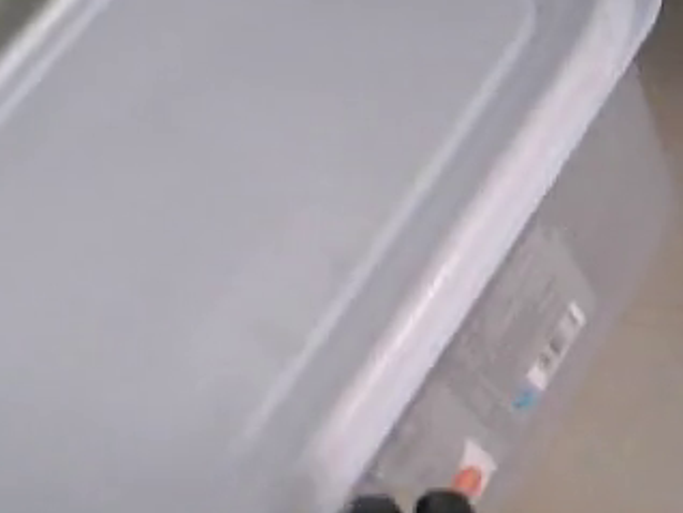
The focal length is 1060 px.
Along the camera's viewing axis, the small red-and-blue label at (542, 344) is 181 mm out.
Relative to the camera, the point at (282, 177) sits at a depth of 183 mm.
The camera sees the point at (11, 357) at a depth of 195 mm.
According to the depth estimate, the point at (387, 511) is 110 mm from the camera.
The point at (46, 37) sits 242 mm from the camera.
